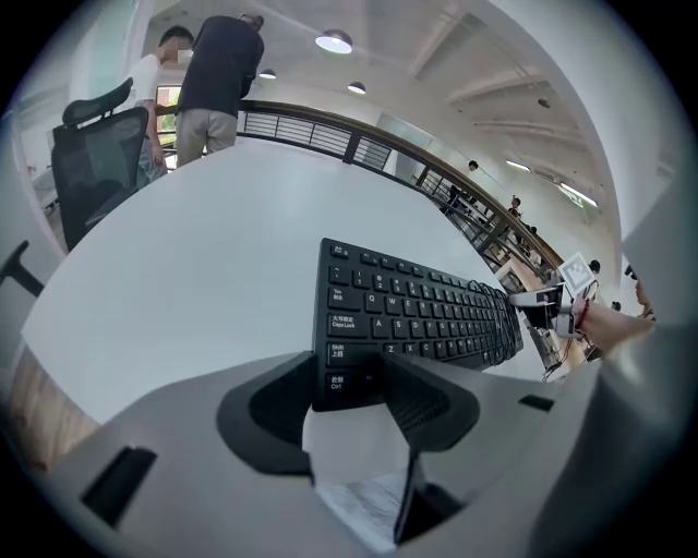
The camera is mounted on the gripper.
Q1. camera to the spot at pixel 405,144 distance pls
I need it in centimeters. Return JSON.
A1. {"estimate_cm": 75.3}

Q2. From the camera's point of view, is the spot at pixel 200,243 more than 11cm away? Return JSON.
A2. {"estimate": true}

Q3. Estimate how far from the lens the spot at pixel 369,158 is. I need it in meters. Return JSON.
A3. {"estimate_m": 4.449}

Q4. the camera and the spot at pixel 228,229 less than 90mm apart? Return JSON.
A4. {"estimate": false}

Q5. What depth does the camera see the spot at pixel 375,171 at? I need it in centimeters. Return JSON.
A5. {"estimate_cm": 91.7}

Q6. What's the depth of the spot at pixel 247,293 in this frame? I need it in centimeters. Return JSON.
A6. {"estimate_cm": 14.8}

